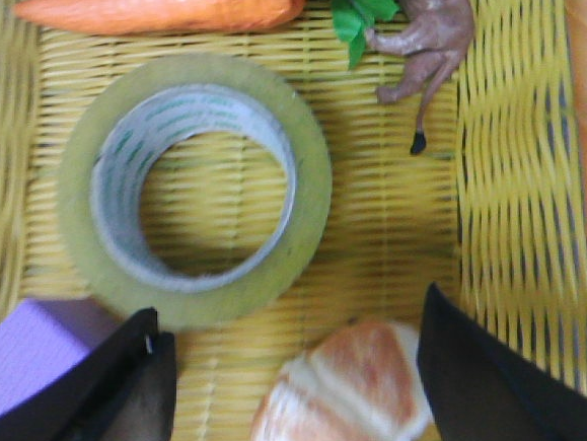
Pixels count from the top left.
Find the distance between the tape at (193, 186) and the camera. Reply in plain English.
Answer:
Around 9.9 in.
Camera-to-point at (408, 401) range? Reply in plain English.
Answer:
That's 7.7 in.
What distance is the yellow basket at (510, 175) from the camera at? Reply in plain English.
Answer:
8.7 in, roughly.
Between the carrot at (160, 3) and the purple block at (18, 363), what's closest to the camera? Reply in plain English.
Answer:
That's the purple block.
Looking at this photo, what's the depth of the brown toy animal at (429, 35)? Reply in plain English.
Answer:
Roughly 9.3 in from the viewpoint.
